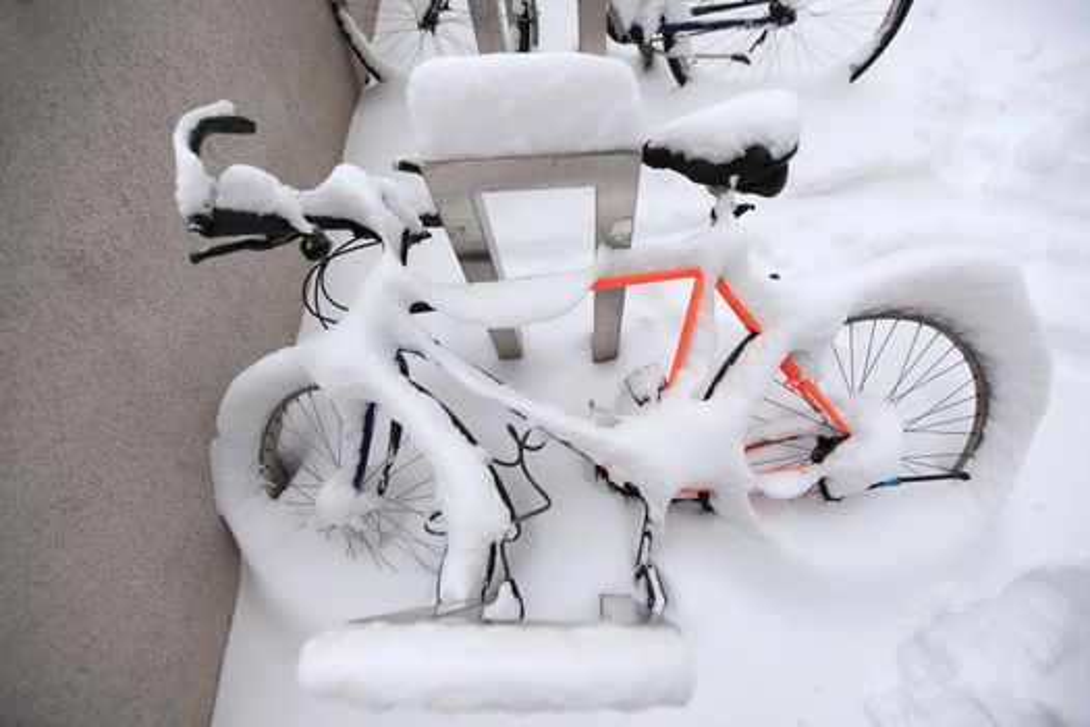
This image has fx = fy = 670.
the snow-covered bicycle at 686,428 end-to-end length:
1.76 m
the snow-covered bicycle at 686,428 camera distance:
1.42 m
